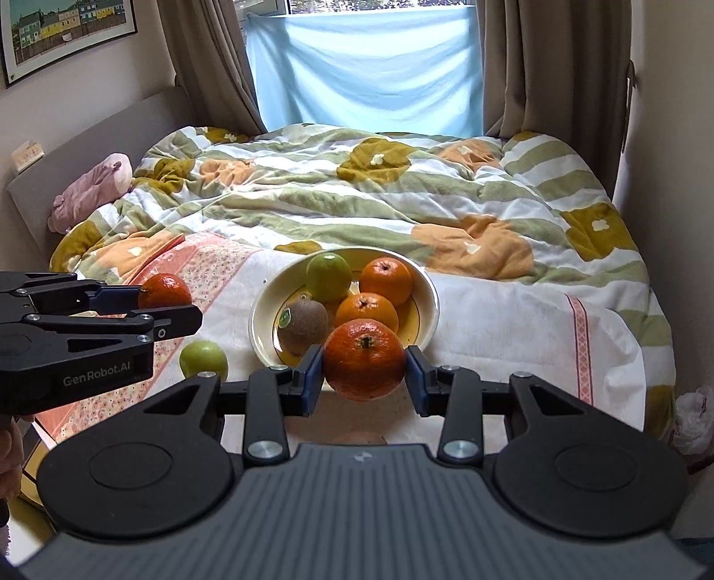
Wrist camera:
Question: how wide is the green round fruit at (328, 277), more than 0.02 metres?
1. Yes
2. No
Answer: 1

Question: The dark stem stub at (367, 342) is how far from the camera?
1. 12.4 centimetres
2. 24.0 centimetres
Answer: 1

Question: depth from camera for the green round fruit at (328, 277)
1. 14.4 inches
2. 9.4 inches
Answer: 1

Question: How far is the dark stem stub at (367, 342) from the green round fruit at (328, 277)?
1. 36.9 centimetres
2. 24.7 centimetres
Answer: 2

